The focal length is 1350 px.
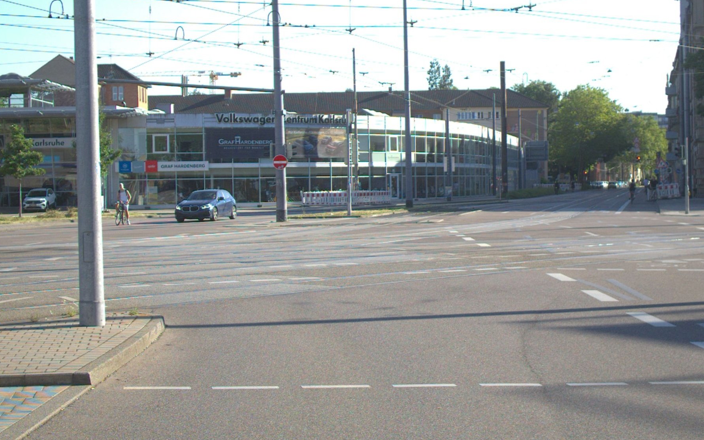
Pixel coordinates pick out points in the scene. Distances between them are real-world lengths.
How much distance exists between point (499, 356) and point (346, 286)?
7416 millimetres

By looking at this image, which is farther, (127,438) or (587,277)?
(587,277)

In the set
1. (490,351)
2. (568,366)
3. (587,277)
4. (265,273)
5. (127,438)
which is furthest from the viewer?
(265,273)

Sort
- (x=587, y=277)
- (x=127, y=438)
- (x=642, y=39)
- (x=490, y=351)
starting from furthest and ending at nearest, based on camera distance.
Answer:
(x=642, y=39) → (x=587, y=277) → (x=490, y=351) → (x=127, y=438)

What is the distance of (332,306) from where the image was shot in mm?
17352

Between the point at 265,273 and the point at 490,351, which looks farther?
the point at 265,273

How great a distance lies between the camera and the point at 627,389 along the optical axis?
421 inches

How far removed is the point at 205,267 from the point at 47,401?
50.8 feet

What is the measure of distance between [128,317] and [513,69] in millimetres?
35835

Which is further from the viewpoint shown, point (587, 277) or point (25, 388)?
point (587, 277)

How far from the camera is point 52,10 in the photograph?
28375 mm

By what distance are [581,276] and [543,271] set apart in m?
1.13

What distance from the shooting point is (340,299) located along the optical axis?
1810cm

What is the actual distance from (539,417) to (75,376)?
351cm

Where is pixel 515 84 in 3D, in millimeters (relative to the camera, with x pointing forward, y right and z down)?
(60054, 7251, -5986)

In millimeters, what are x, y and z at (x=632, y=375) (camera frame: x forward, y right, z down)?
(11520, 2390, 1319)

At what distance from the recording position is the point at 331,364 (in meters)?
12.0

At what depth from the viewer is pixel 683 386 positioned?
10.9m

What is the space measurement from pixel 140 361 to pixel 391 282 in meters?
9.45

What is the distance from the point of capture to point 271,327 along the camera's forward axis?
49.3 ft

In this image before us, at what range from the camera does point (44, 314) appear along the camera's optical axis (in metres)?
16.4

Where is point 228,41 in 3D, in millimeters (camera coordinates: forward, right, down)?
(35582, -3256, -4669)

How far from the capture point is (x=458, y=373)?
1152cm
